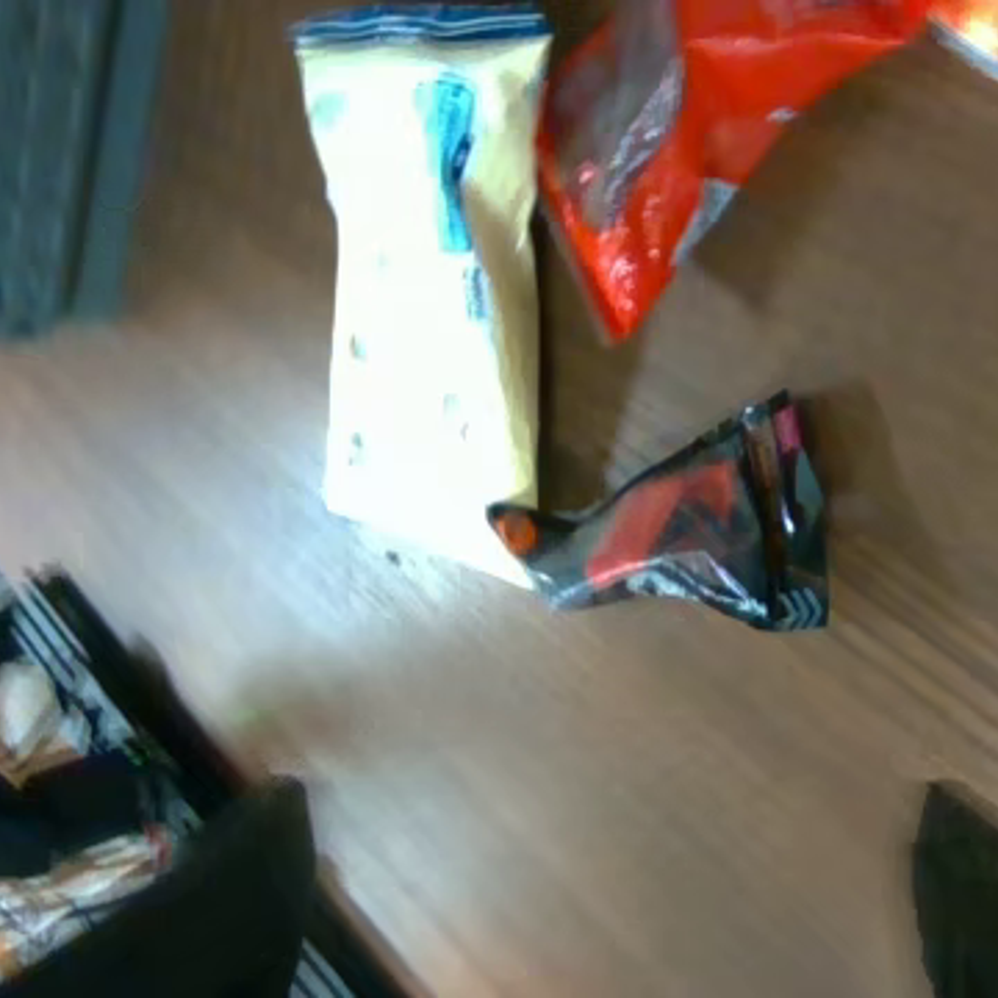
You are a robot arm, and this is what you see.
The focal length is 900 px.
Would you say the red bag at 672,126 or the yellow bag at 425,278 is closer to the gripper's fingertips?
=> red bag
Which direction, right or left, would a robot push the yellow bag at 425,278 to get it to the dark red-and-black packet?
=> right
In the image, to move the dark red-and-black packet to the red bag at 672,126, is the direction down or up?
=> up
